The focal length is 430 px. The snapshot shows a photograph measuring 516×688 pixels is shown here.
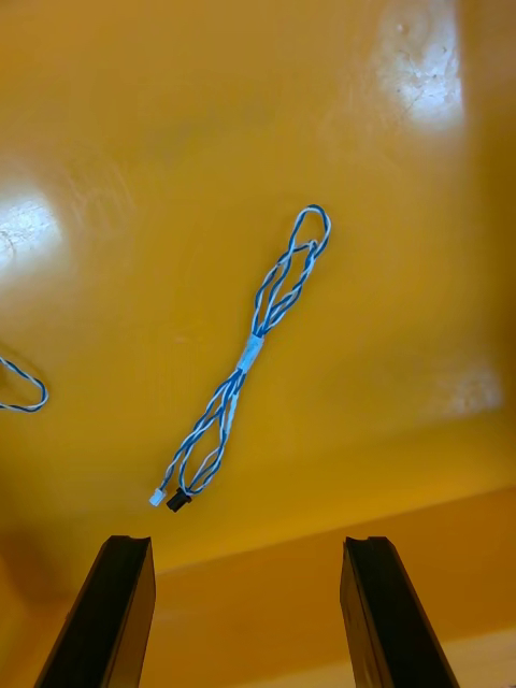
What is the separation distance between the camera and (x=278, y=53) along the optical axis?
6.17 inches

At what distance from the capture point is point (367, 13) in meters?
0.15

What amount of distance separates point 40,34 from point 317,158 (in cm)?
11.3

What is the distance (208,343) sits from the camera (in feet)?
0.62

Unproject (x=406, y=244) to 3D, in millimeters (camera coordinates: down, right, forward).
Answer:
(-42, 66, 178)

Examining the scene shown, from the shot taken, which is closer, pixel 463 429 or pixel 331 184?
pixel 331 184

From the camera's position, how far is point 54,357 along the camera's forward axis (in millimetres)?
192

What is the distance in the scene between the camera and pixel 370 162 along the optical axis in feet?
0.55

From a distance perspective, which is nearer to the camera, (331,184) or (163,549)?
(331,184)

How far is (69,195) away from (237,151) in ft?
0.23

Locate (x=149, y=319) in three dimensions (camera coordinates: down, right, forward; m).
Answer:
(-0.010, -0.043, 0.187)

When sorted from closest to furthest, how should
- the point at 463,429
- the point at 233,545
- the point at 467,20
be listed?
the point at 467,20 < the point at 463,429 < the point at 233,545

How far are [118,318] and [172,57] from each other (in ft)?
0.34

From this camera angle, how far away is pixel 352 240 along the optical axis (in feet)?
0.58

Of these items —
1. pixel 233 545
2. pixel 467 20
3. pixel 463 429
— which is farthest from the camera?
pixel 233 545

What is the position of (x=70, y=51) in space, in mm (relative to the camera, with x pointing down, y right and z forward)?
(-109, -67, 157)

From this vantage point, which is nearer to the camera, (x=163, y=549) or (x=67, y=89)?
(x=67, y=89)

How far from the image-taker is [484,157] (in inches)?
6.61

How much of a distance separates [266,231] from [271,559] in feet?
0.54

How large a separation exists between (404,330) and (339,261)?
0.04 metres

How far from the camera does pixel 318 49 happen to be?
6.16 inches

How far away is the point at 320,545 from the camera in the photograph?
21.8cm

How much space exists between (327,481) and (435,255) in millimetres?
118
